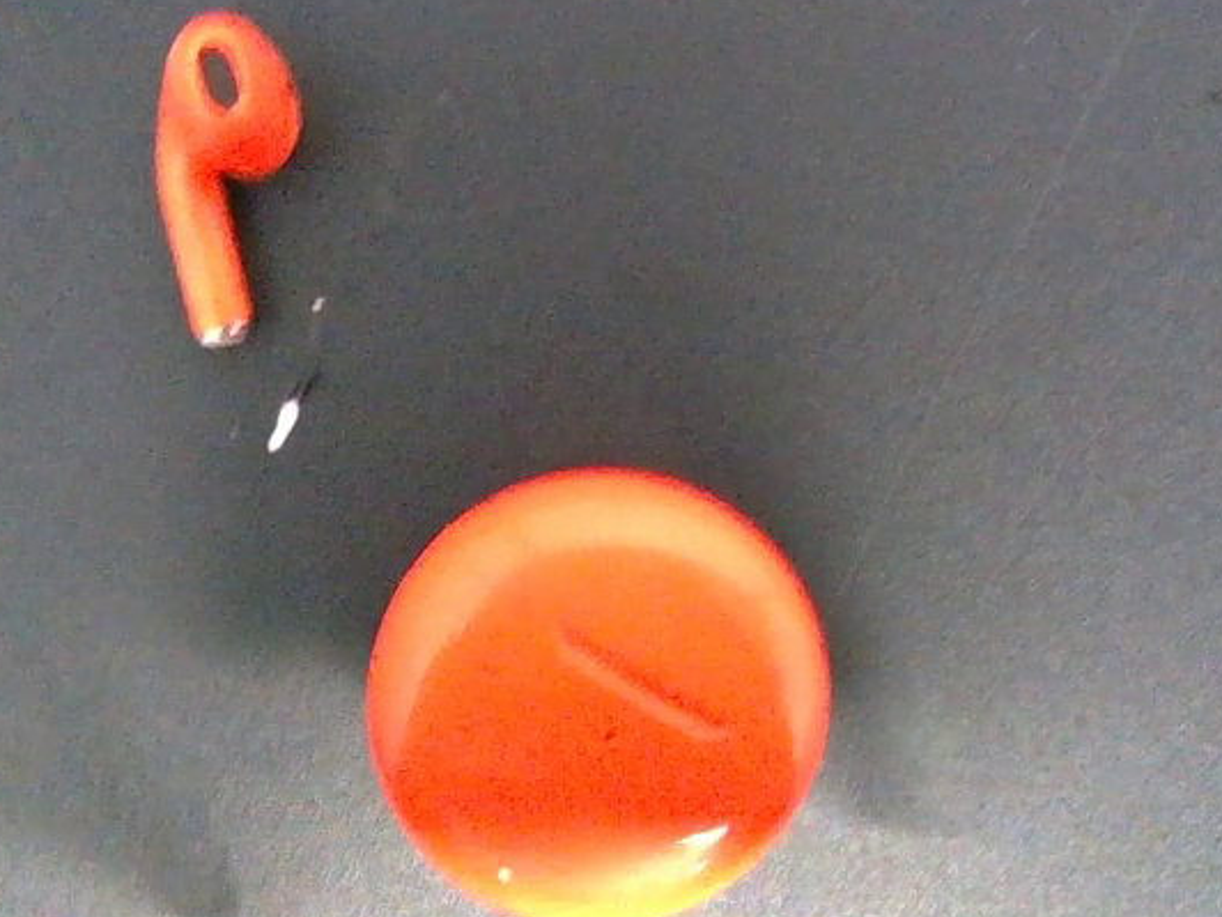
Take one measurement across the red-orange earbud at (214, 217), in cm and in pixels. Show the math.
True span ≈ 3.3 cm
Endpoints: (197, 340), (243, 19)
Span in the image = √((243 - 197)² + (340 - 19)²) = 324 px
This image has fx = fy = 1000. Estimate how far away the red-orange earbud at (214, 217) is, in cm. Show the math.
Distance = focal length · true span / span in the image = 1000 · 3.3 / 324 = 10.2 cm
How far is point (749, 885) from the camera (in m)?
0.126
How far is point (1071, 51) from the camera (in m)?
0.118
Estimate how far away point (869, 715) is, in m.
0.125
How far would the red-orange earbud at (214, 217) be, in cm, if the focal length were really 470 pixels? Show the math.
Distance = focal length · true span / span in the image = 470 · 3.3 / 324 = 4.8 cm
